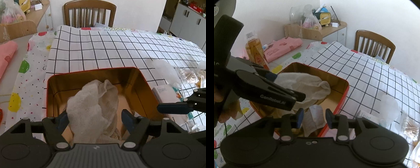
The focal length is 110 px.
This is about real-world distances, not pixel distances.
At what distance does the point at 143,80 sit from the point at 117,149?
184 millimetres

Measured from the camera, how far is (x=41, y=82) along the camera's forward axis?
0.838 ft

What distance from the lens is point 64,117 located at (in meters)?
0.117

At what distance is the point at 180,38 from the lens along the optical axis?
570 millimetres

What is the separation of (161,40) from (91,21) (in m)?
0.726

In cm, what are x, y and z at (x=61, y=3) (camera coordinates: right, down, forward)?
(-35.6, -72.2, 80.1)

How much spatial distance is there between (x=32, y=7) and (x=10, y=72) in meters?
0.684

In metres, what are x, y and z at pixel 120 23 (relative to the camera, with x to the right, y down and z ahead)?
(0.200, -0.657, 1.123)

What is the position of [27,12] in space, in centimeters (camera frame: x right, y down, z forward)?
(-50.4, -49.1, 54.4)

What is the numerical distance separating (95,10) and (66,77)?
934 mm

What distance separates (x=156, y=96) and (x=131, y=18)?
3.766 feet

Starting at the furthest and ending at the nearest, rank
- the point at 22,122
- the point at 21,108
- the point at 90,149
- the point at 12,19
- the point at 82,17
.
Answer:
the point at 82,17 → the point at 12,19 → the point at 21,108 → the point at 22,122 → the point at 90,149

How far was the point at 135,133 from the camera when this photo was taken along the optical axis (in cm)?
7.4

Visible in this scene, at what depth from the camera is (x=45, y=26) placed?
61.7cm

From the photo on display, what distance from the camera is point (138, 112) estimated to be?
9.39 inches

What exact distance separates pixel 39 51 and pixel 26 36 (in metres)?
0.171

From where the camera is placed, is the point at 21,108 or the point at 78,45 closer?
the point at 21,108

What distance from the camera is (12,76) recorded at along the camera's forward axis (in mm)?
250

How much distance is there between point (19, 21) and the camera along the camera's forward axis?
39.3 centimetres

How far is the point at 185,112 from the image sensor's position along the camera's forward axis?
5.68 inches

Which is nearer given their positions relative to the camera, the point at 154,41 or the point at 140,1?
the point at 154,41

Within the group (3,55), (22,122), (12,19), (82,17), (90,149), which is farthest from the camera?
(82,17)

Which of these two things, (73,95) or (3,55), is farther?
(3,55)
